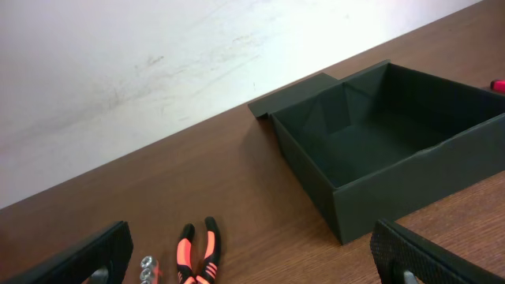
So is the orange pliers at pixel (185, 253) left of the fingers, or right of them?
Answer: Left
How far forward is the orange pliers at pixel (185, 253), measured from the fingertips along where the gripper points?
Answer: 13.7 centimetres
